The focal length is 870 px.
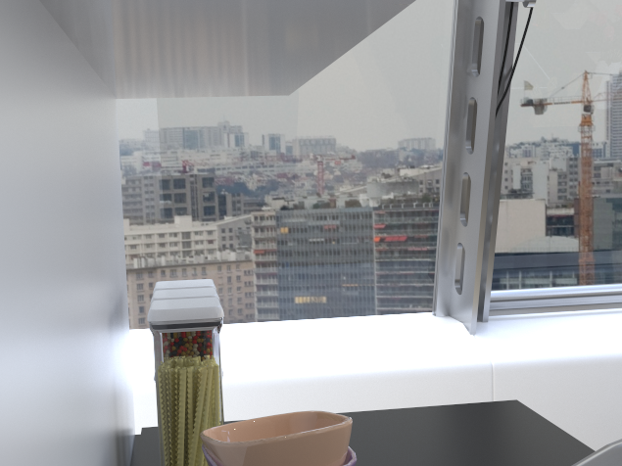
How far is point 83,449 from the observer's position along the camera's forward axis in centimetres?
91

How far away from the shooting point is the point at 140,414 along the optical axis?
121 inches

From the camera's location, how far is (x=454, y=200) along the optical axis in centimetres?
355

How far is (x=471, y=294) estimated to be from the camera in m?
3.41

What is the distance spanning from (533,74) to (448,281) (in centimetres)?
91

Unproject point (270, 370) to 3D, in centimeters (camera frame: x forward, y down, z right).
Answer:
(317, 51, -15)

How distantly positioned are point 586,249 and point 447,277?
629mm

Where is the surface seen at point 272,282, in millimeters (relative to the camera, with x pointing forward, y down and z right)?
(3581, 205, -158)

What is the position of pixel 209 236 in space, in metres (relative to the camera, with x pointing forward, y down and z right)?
(3.47, 0.01, -0.41)

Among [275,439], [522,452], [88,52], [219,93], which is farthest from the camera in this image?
[219,93]

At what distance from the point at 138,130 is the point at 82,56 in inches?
86.9

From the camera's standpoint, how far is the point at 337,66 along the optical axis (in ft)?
10.9

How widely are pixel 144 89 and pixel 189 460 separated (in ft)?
2.17

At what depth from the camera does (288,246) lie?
354 cm

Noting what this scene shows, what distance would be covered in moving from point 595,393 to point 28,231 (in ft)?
9.95

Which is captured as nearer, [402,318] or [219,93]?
[219,93]

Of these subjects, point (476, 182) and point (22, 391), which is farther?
point (476, 182)

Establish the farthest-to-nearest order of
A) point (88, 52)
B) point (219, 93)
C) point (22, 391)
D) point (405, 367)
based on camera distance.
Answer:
point (405, 367) → point (219, 93) → point (88, 52) → point (22, 391)

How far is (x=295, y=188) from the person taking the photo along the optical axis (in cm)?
346

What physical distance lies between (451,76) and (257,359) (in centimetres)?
132

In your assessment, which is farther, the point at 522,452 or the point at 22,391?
the point at 522,452

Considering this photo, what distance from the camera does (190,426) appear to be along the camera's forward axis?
129cm

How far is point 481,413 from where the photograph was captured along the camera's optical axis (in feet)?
5.85
